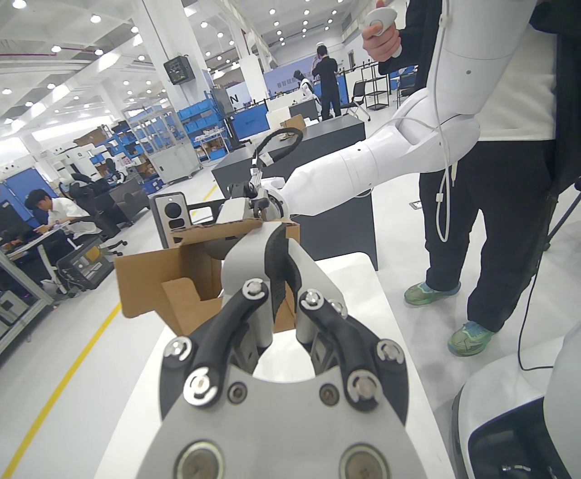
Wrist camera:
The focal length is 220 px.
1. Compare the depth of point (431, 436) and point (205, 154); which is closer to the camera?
point (431, 436)
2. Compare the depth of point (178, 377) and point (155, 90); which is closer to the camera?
point (178, 377)
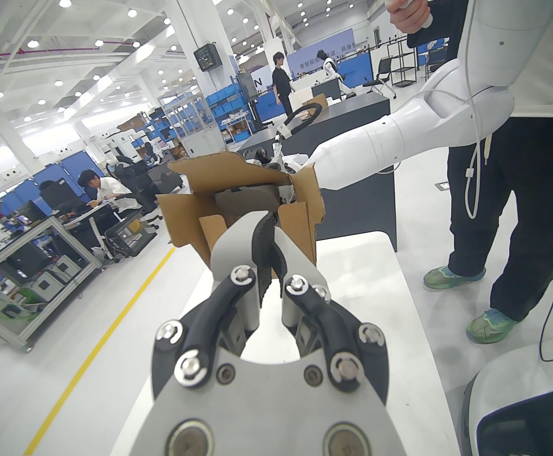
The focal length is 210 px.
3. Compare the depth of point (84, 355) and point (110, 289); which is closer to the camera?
point (84, 355)
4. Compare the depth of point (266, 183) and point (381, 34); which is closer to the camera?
point (266, 183)
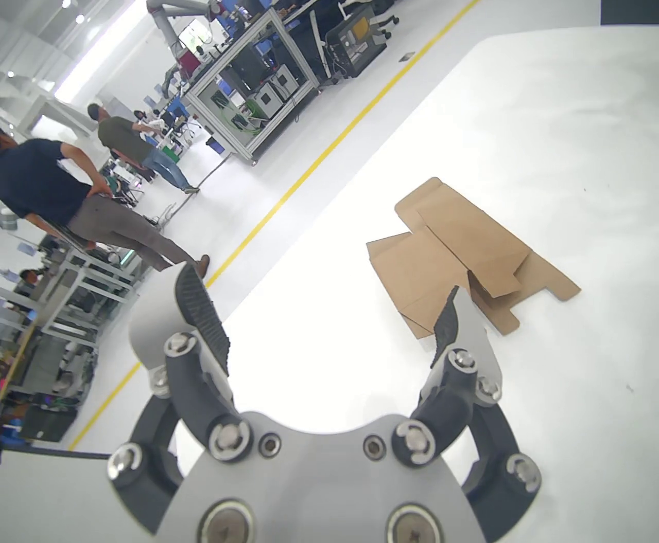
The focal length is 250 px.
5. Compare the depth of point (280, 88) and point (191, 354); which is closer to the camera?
point (191, 354)
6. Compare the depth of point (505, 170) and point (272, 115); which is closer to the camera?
point (505, 170)
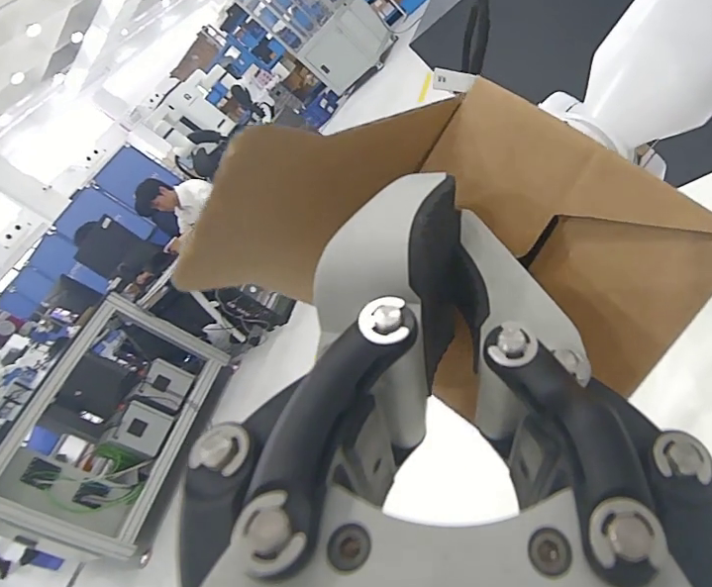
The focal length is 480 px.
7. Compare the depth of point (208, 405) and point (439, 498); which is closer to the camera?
point (439, 498)
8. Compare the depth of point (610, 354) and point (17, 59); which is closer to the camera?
point (610, 354)
